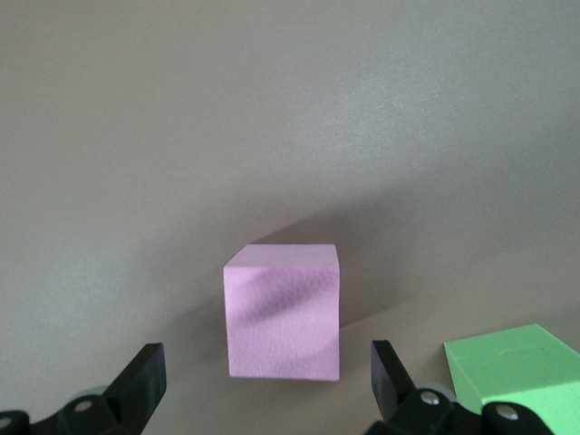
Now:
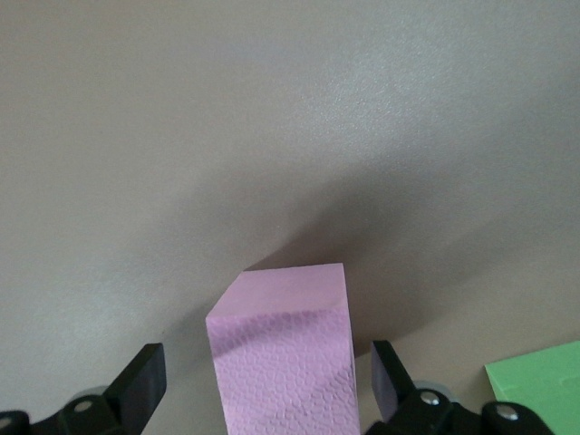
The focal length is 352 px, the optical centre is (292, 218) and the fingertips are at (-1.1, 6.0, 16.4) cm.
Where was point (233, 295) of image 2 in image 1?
[243, 257]
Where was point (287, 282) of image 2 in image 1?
[288, 252]
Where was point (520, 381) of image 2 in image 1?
[470, 354]
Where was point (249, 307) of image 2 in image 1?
[258, 264]
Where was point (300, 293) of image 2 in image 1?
[301, 258]
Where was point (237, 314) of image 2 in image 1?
[249, 267]
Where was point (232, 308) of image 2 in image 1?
[244, 263]
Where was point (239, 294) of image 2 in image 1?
[248, 256]
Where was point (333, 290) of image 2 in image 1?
[327, 258]
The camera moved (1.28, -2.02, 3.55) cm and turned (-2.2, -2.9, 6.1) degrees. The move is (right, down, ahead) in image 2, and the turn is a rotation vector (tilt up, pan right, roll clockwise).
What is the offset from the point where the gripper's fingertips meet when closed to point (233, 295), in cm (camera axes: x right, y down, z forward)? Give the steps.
Match in image 1: (243, 257)
Lens distortion: small
With the camera's turn undone = (243, 257) rotated by (2.2, 2.9, -6.1) degrees = (265, 247)
Parallax in y = 247 - 295 = -48 px
Pixels from centre = 247 - 218 = 29 px
Depth = (focal length * move down - pixels from centre * move ahead) / parallax = (352 * (-2.02) - 29 * 3.55) / (-48) = (-711.04 - 102.95) / (-48) = -813.99 / (-48) = 17.0 cm
Right of the camera = (x - centre x) * depth / focal length = (233 - 292) * 17.0 / 352 = -2.8 cm
Down from the camera = (y - centre y) * depth / focal length = (295 - 218) * 17.0 / 352 = 3.7 cm
Offset = (right, down, depth) - fingertips = (-2.8, 3.7, 17.0) - (-1.1, 6.0, 16.4) = (-1.7, -2.3, 0.6) cm
Would the fingertips close on that exact spot? no
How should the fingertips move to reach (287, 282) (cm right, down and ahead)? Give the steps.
Match in image 1: (288, 252)
Lens distortion: small
With the camera's turn undone = (288, 252) rotated by (2.2, 2.9, -6.1) degrees = (309, 238)
Parallax in y = 238 - 282 = -44 px
Pixels from centre = 238 - 218 = 20 px
Depth = (focal length * move down - pixels from centre * move ahead) / parallax = (352 * (-2.02) - 20 * 3.55) / (-44) = (-711.04 - 71) / (-44) = -782.04 / (-44) = 17.8 cm
Right of the camera = (x - centre x) * depth / focal length = (287 - 292) * 17.8 / 352 = -0.3 cm
Down from the camera = (y - centre y) * depth / focal length = (282 - 218) * 17.8 / 352 = 3.2 cm
Offset = (right, down, depth) - fingertips = (-0.3, 3.2, 17.8) - (-1.1, 6.0, 16.4) = (0.8, -2.8, 1.4) cm
Would the fingertips close on that exact spot? no
